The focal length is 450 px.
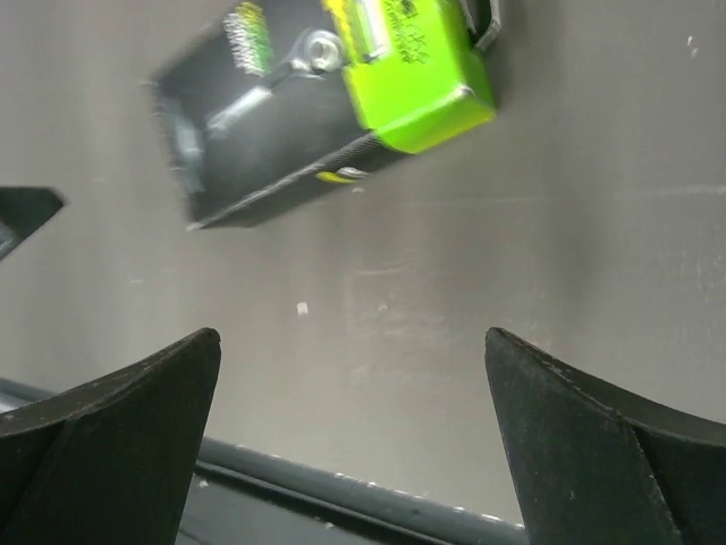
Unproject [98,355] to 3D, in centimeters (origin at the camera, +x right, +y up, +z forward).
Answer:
(-27.2, -8.2, 45.2)

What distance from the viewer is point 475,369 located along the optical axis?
0.816ft

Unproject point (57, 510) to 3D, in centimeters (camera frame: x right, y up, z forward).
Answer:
(-4.8, -3.7, 6.9)

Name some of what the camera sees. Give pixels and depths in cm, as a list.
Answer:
- loose box [306, 102]: 21.8 cm

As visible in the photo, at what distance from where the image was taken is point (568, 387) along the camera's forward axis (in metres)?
0.09

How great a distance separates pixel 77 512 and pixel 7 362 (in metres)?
0.65

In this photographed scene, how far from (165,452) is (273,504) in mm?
277

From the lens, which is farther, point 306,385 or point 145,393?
point 306,385

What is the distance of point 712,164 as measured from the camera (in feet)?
0.60

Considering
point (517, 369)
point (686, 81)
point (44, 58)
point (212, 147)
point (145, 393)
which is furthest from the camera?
point (44, 58)

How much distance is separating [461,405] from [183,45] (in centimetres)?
32.0

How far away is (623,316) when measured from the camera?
0.682 ft

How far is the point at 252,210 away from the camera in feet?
0.87

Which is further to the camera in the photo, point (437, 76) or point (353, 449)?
point (353, 449)

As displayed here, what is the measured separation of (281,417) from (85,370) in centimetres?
27.4

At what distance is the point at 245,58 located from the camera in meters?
0.23

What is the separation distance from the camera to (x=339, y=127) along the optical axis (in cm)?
21.1

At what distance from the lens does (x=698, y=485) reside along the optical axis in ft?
0.19
